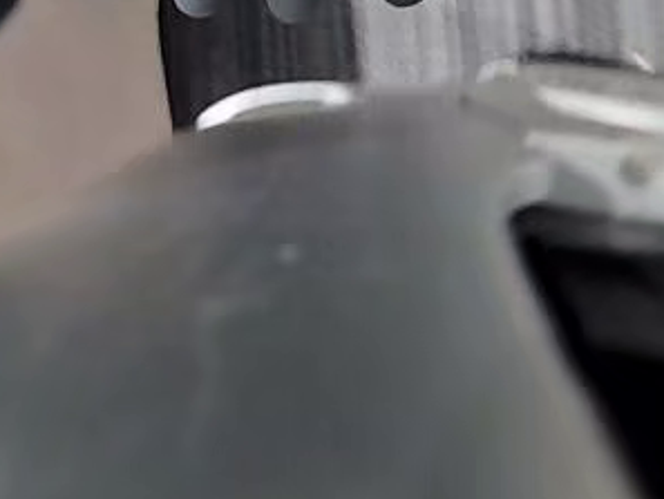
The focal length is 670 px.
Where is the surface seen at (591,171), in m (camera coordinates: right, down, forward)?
(0.060, -0.019, 0.165)

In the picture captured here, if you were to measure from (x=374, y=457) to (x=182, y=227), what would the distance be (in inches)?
2.20

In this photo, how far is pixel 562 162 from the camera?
0.17 meters

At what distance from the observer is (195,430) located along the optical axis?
0.265 feet

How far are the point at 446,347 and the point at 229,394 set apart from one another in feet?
0.12

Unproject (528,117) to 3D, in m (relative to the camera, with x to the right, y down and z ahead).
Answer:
(0.049, -0.033, 0.173)

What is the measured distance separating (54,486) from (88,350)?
0.02m

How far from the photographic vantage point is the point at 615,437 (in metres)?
0.10

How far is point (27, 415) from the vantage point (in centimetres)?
7.8

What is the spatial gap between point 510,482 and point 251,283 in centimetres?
5.0

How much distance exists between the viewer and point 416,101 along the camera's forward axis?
0.17 meters

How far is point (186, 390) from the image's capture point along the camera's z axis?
8.5 cm

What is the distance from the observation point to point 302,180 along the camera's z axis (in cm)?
13.1

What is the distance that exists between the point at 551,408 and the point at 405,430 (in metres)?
0.02

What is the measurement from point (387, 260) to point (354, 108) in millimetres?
59

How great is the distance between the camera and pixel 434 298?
115mm

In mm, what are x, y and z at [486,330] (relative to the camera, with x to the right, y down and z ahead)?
(24, 12, 112)

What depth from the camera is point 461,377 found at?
0.341ft
